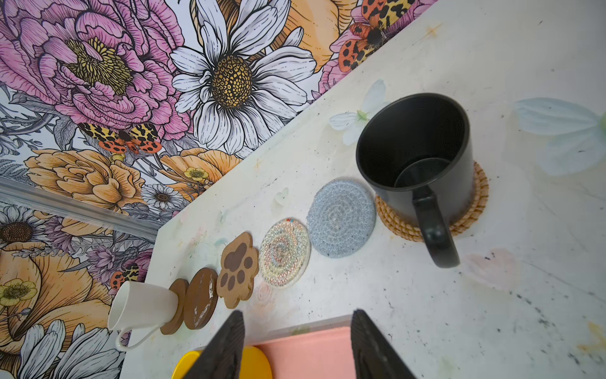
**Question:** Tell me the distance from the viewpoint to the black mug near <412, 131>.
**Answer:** 0.203 m

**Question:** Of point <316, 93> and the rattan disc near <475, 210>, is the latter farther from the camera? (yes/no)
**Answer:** No

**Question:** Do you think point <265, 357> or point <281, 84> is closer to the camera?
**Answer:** Point <265, 357>

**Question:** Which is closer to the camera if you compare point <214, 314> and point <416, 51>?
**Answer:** Point <416, 51>

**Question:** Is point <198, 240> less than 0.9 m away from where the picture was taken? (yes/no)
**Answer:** Yes

